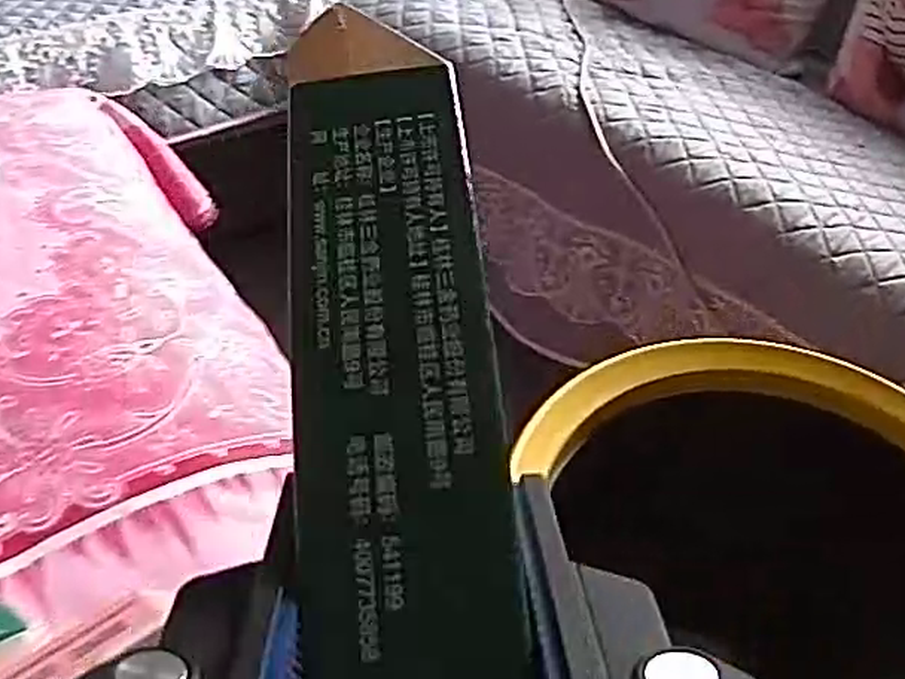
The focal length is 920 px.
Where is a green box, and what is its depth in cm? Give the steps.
Pixel: (405, 520)
Edge pixels: (297, 434), (503, 419)
Size in pixels = √((503 − 297)² + (434 − 419)²) = 207 px
Physical size ≈ 2.3 cm
Depth = focal length × physical size ÷ size in pixels = 920 × 2.3 ÷ 207 = 10.2 cm
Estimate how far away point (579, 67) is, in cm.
102.1
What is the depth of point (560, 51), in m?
1.059
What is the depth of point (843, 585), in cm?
45.0
